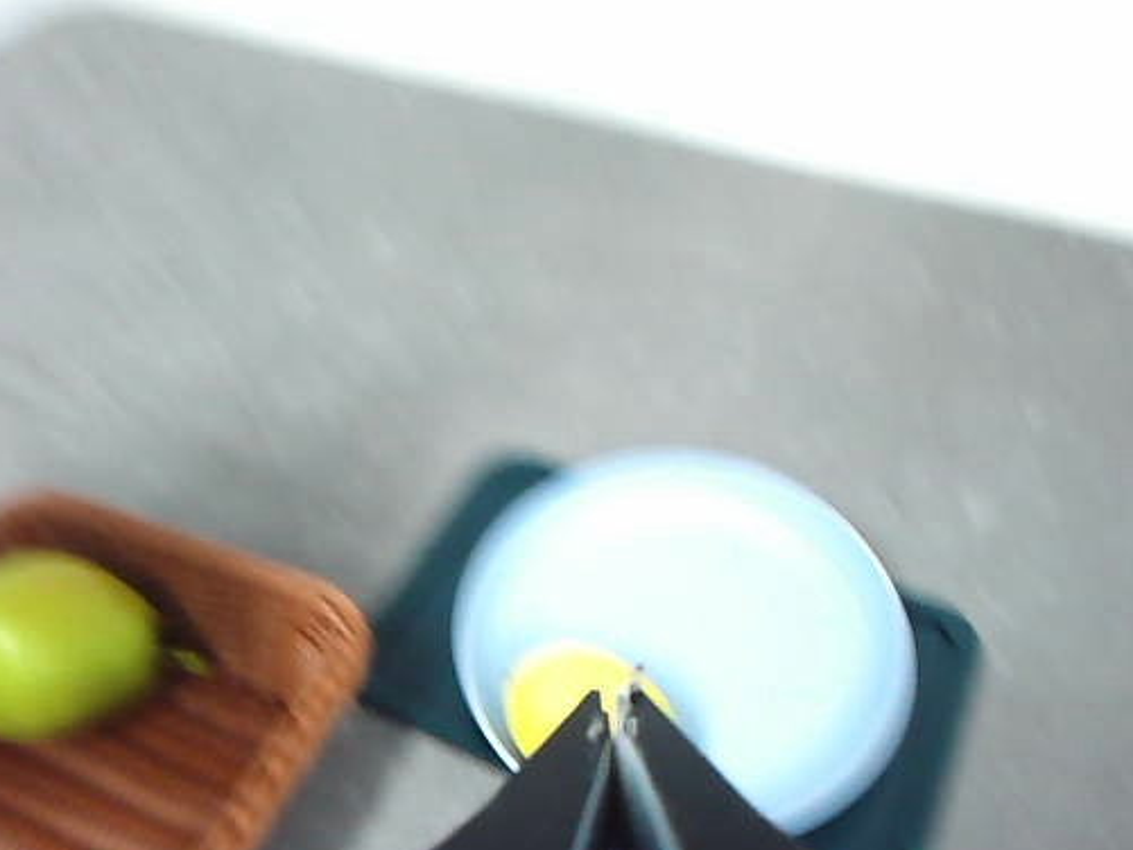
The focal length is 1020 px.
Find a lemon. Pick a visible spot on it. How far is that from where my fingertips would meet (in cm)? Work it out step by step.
Where the fingertips would meet: pixel (623, 763), depth ≈ 12.3 cm
Lemon: pixel (555, 679), depth ≈ 41.4 cm
Forward = object depth - fingertip depth = 41.4 - 12.3 = 29.1 cm
Right of the fingertips ≈ -2.5 cm
Down from the fingertips ≈ 3.6 cm
Total distance = √(forward² + right² + down²) = √(29.1² + (-2.5)² + 3.6²) = 29.4 cm
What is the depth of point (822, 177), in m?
0.73
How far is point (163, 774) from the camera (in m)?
0.44
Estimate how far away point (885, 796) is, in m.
0.43
